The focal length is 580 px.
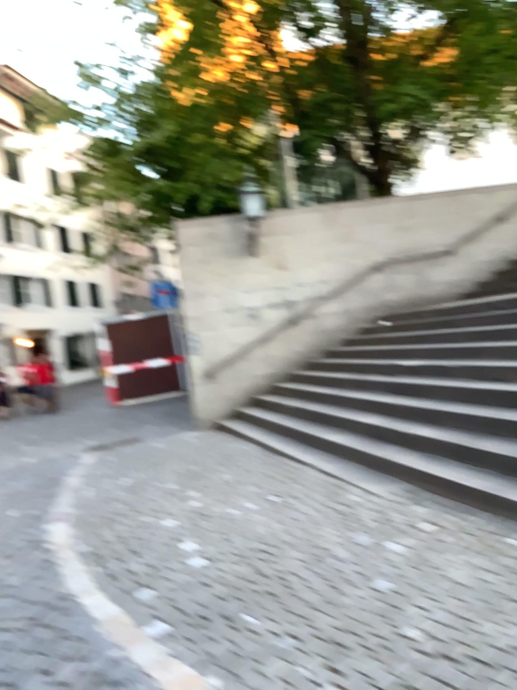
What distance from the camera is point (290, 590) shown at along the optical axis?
307cm

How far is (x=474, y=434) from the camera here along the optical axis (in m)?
4.62

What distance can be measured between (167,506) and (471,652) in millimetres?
2982

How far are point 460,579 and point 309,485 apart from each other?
6.18 feet

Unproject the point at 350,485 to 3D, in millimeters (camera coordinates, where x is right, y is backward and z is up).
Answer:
(733, -4578, -1165)

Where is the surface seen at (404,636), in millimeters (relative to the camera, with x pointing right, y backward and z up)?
(619, -2447, -1259)

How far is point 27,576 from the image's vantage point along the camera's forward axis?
12.6 feet

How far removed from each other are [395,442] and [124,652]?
114 inches

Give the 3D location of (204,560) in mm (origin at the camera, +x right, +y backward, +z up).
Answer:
(-333, -3664, -1409)

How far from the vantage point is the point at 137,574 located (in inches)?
144

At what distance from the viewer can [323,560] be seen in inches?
132

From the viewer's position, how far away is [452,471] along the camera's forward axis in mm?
4184

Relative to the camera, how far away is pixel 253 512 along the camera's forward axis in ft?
14.2

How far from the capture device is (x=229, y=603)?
3.05 meters

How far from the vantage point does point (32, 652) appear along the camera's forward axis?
2.90 m
